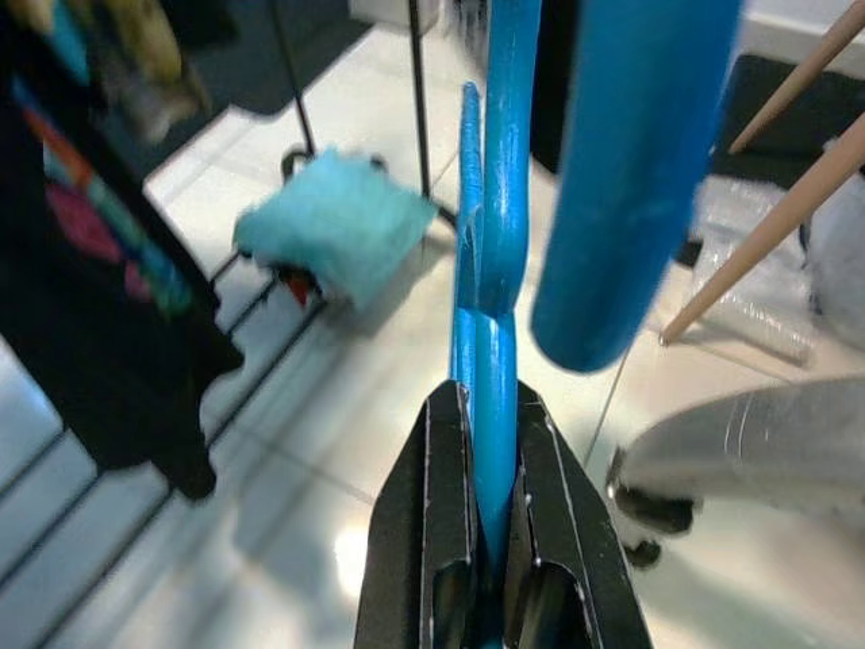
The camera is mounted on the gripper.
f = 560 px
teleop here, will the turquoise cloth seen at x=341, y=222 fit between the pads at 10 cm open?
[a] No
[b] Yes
a
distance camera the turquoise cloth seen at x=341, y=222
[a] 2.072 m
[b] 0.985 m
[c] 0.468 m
b
